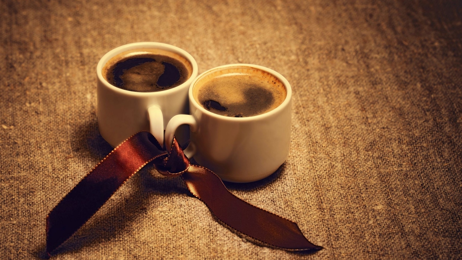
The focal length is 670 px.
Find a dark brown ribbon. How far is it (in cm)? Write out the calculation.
Pixel: (168, 166)
Endpoints: (79, 183), (321, 248)
Apparent size = sqrt((321 - 79)^2 + (248 - 183)^2) = 251 px
Actual size: about 15.5 cm
Distance = focal length * actual size / apparent size = 670 * 15.5 / 251 = 41.4 cm
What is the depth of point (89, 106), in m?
0.520
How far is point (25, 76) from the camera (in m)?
0.539
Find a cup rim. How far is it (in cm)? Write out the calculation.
Pixel: (247, 118)
Endpoints: (188, 93), (291, 92)
Apparent size = sqrt((291 - 188)^2 + (93 - 92)^2) = 103 px
Actual size: about 6.6 cm
Distance = focal length * actual size / apparent size = 670 * 6.6 / 103 = 42.9 cm
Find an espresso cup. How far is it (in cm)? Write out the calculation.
Pixel: (236, 134)
Endpoints: (165, 129), (289, 139)
Apparent size = sqrt((289 - 165)^2 + (139 - 129)^2) = 124 px
Actual size: about 7.9 cm
Distance = focal length * actual size / apparent size = 670 * 7.9 / 124 = 42.7 cm
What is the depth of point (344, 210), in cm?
43.3
